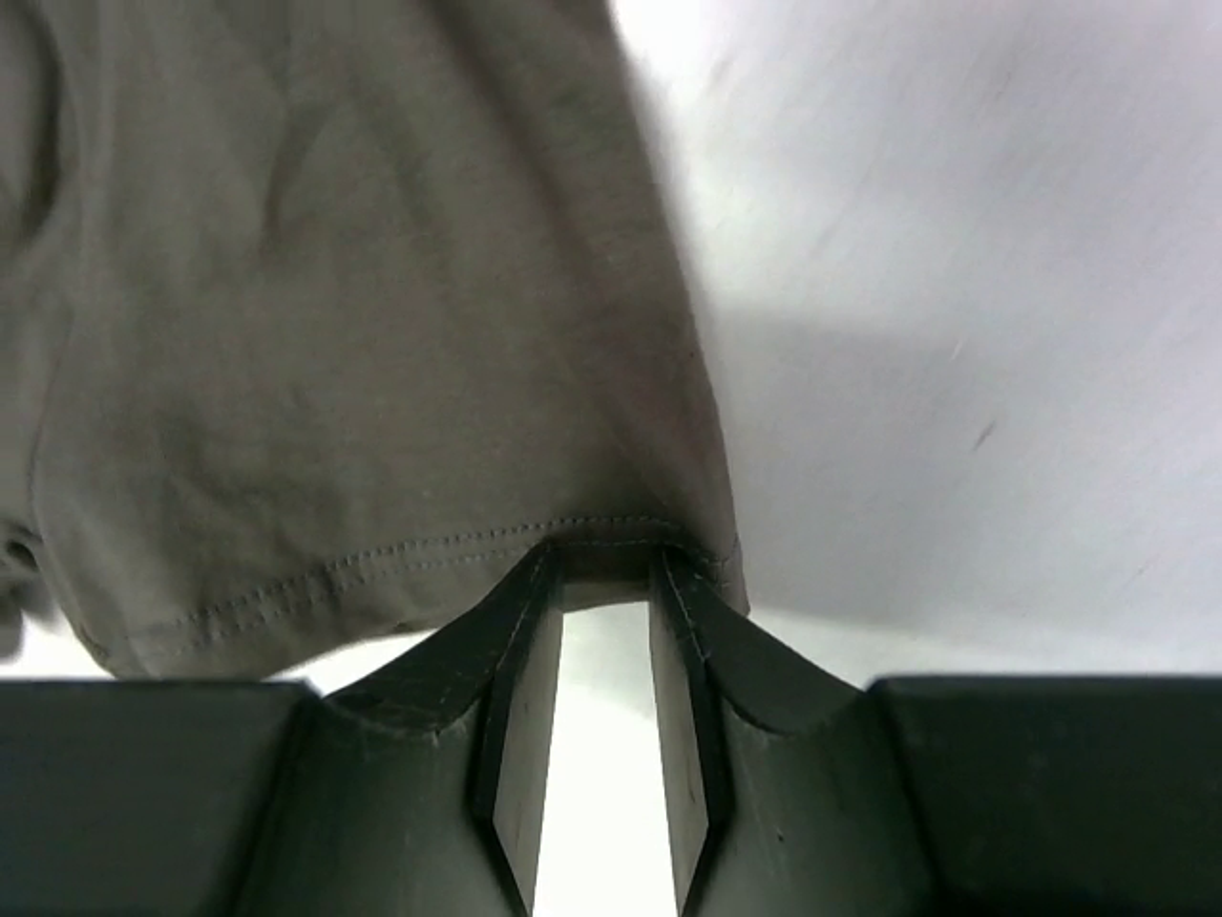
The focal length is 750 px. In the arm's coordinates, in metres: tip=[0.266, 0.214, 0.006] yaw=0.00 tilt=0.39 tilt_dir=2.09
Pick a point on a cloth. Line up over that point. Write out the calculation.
Cloth: pixel (350, 333)
Where the gripper would land: (587, 565)
Gap right in the picture ≈ -0.043 m
Gap up in the picture ≈ 0.045 m
Picture right, in the arm's axes = (cos(yaw), sin(yaw)) = (cos(0.00), sin(0.00)) = (1.000, 0.000)
Picture up, in the arm's axes = (-sin(yaw), cos(yaw)) = (0.000, 1.000)
Move = gap right × picture right + gap up × picture up = -0.043 × (1.000, 0.000) + 0.045 × (0.000, 1.000) = (-0.043, 0.045) m
Goal = tip + move = (0.266, 0.214) + (-0.043, 0.045) = (0.223, 0.259) m
Distance to move = √((-0.043)² + 0.045²) = 0.062 m
Lined up before moving (within 0.02 m)? 0.062 ≥ 0.02, so no
